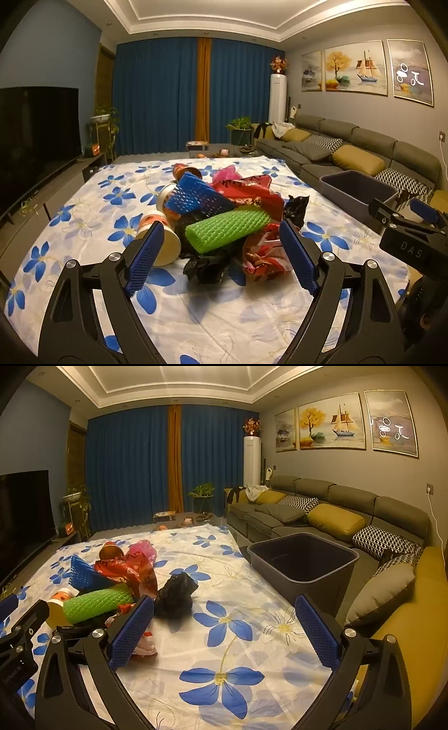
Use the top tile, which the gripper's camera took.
Input: i need the depth for the flowered cloth seen at 224,322
No need to be exact. Spell it out.
Output: fifteen centimetres
Input: Where along the depth axis is the surface at 282,117, counting from the camera? No need to be exact. Spell it out.
Output: three hundred thirteen centimetres
Input: Check which of the surface at 130,80 and the surface at 323,132 is farther from the camera.
Output: the surface at 130,80
